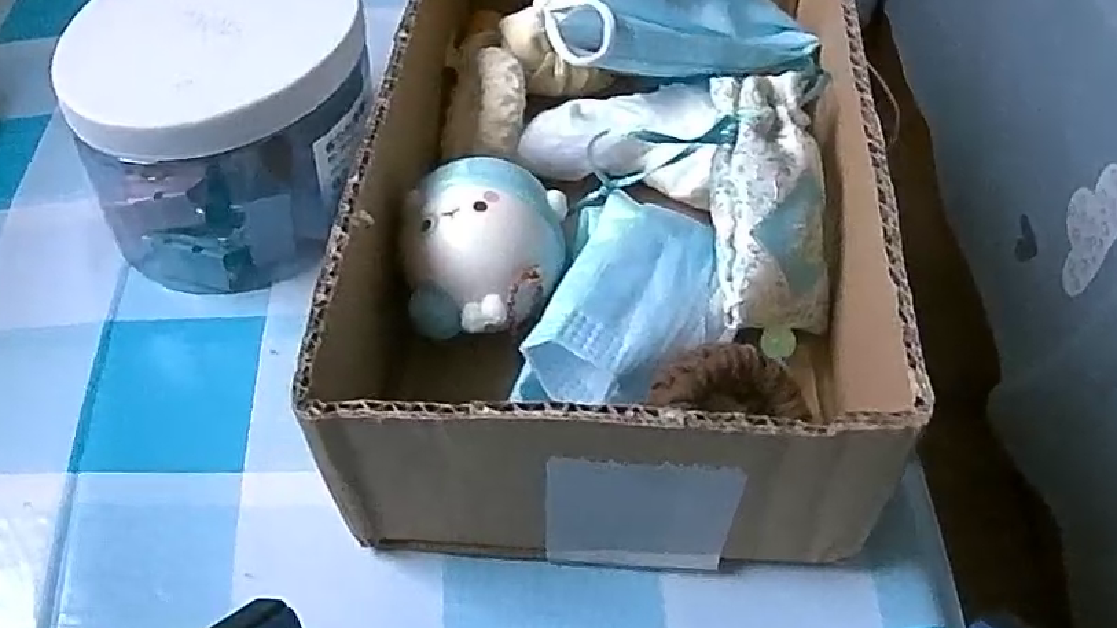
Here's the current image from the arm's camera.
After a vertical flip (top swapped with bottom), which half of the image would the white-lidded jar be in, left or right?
Left
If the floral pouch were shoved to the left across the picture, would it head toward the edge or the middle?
The middle
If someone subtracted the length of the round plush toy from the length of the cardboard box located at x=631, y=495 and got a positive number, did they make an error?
No
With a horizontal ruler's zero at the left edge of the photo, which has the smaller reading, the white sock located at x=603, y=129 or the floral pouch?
The white sock
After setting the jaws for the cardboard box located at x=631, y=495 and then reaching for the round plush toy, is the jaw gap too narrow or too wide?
Too wide
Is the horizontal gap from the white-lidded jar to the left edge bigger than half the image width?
No
